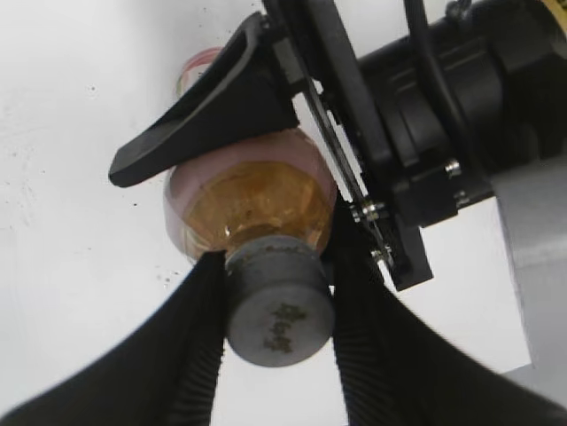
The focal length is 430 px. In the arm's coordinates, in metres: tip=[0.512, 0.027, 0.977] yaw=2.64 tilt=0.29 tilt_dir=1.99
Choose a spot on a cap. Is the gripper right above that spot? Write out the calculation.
Cap: at (279, 315)
Spot straight below the gripper: (281, 287)
Gap right in the image: about -0.004 m
Gap up in the image: about 0.007 m (as if seen from straight overhead; perspective puts the point's pixel below the landing spot)
Image right, in the arm's axes = (cos(yaw), sin(yaw)) = (cos(2.64), sin(2.64)) = (-0.877, 0.481)
Image up, in the arm's axes = (-sin(yaw), cos(yaw)) = (-0.481, -0.877)
Move = gap right * image right + gap up * image up = -0.004 * (-0.877, 0.481) + 0.007 * (-0.481, -0.877) = (0.000, -0.008) m
Target = tip + move = (0.512, 0.027) + (0.000, -0.008) = (0.512, 0.019) m
Length of the move = sqrt(0.000^2 + (-0.008)^2) = 0.008 m
Lined up (within 0.02 m)? 0.008 < 0.02, so yes
